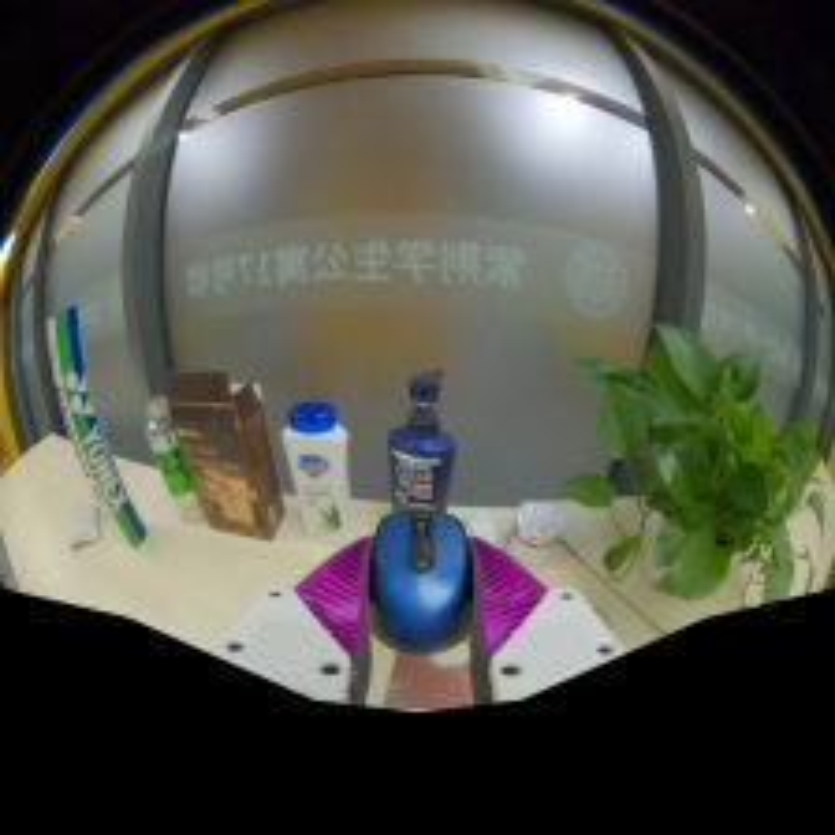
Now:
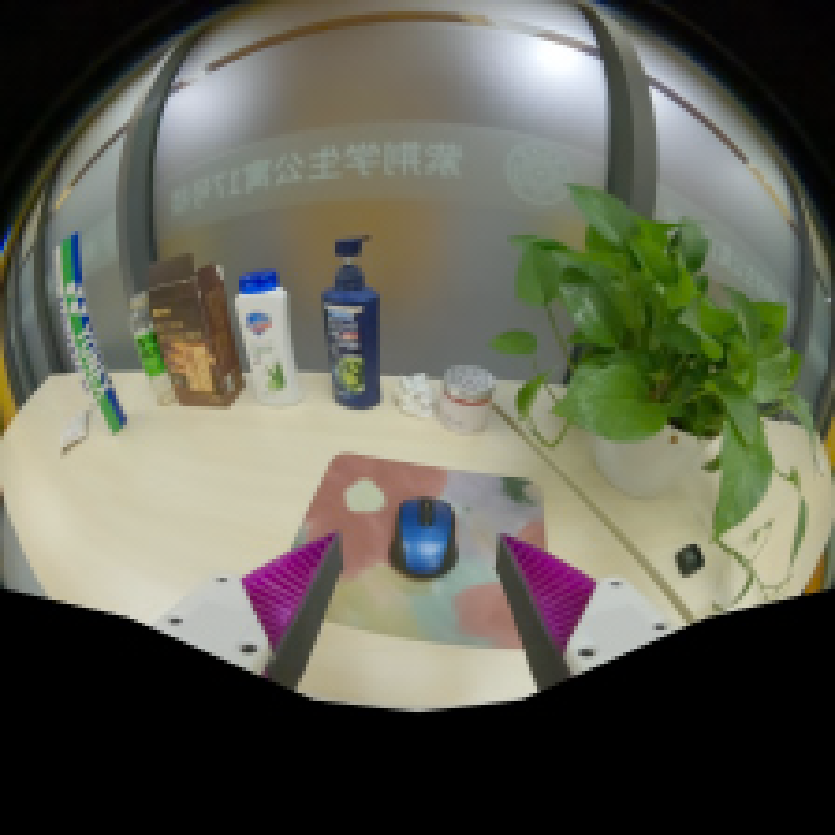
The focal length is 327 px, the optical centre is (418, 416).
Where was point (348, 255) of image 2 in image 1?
[425, 400]
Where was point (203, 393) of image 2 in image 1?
[240, 523]
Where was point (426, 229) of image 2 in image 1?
[484, 347]
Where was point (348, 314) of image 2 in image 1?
[422, 466]
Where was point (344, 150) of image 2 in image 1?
[395, 247]
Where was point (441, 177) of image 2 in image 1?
[501, 287]
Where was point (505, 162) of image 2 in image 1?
[565, 270]
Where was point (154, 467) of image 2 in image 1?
[195, 605]
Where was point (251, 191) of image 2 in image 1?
[284, 284]
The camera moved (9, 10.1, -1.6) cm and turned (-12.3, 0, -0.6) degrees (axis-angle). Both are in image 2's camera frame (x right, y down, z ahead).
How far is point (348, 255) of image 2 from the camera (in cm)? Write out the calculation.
Match in image 1: (425, 400)
Lens distortion: too large to triangulate
Depth by eye ≈ 34.8 cm
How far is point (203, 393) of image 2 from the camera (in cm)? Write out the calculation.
Match in image 1: (240, 523)
Lens distortion: too large to triangulate
Depth by eye ≈ 44.6 cm
